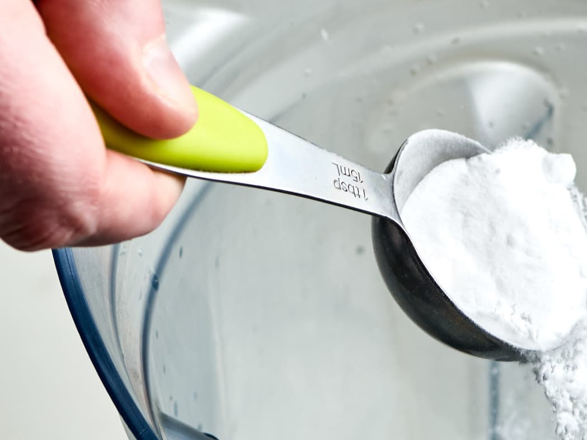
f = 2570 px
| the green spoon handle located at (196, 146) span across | 0.016 m |
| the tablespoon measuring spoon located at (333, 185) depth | 0.518 m |
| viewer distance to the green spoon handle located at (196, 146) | 0.479 m |
